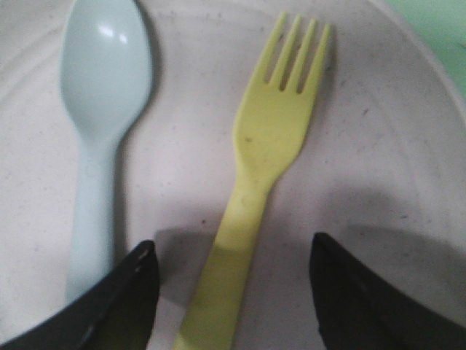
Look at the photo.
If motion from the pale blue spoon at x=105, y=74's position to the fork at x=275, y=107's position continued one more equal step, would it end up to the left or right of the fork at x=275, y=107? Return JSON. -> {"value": "right"}
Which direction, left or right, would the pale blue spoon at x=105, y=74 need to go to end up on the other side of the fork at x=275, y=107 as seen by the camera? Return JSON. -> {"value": "right"}
